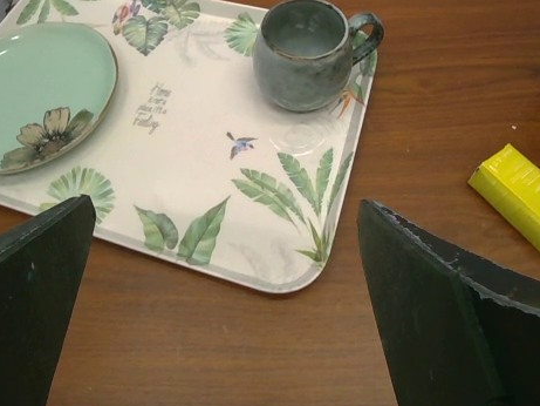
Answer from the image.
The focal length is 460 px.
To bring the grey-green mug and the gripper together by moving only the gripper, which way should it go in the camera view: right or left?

right

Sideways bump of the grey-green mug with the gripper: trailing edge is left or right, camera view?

left

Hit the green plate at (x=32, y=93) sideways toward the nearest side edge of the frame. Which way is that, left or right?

left

